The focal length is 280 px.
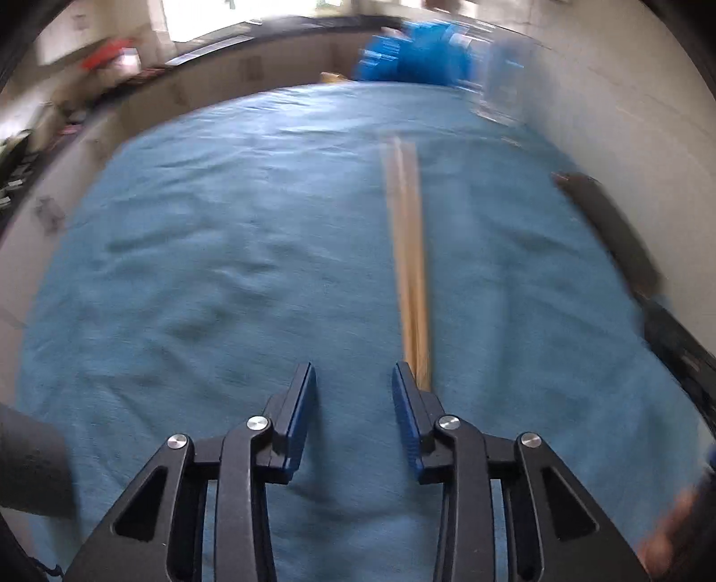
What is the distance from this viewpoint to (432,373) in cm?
12.7

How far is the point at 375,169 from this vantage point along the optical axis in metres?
0.209

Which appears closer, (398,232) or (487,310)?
(487,310)

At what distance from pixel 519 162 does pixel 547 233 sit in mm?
110

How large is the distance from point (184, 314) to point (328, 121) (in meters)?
0.248

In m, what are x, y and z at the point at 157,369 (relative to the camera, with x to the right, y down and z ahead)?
(-0.114, 0.040, 0.124)

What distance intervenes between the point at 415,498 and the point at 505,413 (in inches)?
2.39

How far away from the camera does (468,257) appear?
6.41 inches

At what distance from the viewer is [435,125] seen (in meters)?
0.260

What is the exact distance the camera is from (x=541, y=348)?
0.131m

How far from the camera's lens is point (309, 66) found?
35.70 inches

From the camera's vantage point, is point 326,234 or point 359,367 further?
point 326,234

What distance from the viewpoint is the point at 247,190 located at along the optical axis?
198 mm

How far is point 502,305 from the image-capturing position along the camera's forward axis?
145mm

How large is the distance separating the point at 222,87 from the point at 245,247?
1.332 meters

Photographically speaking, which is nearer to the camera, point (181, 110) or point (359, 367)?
point (359, 367)

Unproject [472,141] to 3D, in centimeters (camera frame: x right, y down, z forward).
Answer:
(12.7, -17.2, 24.4)
